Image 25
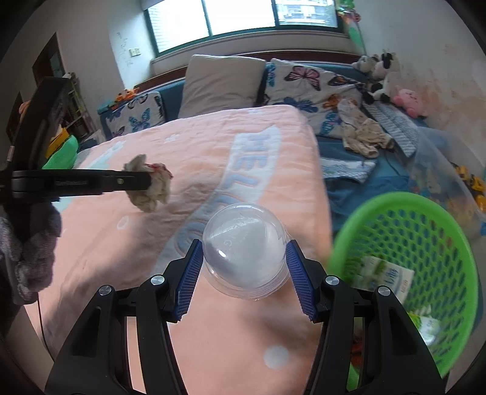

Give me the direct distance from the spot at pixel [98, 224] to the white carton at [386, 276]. About 51.3 cm, straight-line.
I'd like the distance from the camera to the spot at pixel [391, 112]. Close to 68.5 cm.
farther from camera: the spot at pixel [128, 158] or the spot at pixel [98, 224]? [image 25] The spot at pixel [128, 158], by depth.
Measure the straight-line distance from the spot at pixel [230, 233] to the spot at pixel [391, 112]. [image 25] Close to 106.5 cm.
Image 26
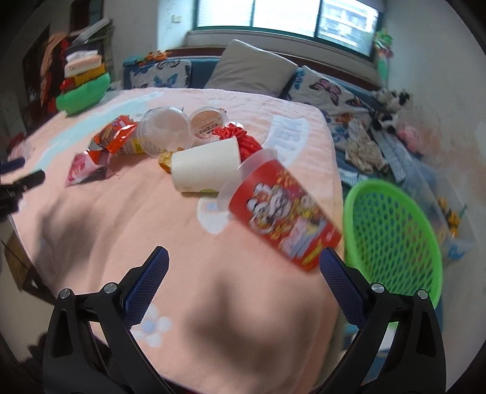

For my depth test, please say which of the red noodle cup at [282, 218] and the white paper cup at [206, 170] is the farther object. The white paper cup is further away.
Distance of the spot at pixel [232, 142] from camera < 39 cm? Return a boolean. True
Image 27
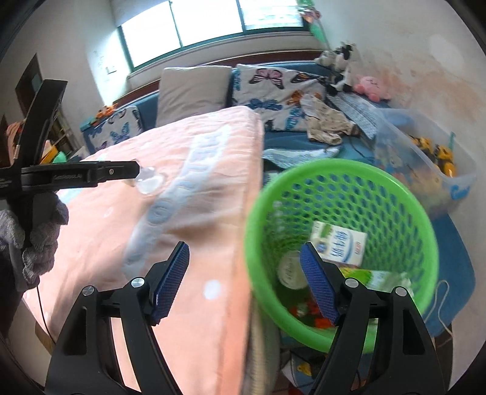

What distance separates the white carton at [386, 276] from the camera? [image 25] Around 22.3 cm.
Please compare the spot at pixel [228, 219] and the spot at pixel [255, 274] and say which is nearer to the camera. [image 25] That's the spot at pixel [255, 274].
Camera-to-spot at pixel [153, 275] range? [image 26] I'd estimate 8.5 cm.
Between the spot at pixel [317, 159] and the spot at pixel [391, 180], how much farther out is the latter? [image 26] The spot at pixel [391, 180] is 45.7 cm farther back.
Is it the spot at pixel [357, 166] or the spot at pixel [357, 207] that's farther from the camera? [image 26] That's the spot at pixel [357, 166].
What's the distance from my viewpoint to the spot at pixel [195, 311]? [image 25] Maybe 15.7 cm.
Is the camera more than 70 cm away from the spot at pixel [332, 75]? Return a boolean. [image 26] True
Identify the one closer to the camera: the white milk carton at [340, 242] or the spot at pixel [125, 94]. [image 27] The white milk carton at [340, 242] is in front.
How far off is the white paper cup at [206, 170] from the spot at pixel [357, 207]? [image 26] Estimated: 28.1 cm.
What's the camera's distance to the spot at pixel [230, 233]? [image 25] 13.8 cm.
